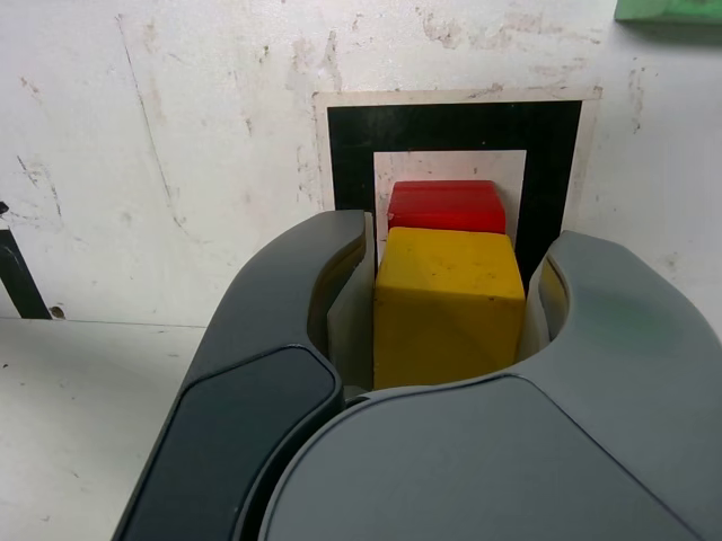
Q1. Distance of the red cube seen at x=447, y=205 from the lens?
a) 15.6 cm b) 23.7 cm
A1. a

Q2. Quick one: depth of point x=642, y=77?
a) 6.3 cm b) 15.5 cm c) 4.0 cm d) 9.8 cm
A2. b

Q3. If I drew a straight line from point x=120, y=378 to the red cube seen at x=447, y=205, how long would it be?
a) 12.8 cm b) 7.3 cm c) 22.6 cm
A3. c

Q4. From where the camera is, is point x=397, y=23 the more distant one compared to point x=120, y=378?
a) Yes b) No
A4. b

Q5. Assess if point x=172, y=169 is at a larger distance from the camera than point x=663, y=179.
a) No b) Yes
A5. b

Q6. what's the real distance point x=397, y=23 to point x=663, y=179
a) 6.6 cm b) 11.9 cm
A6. b

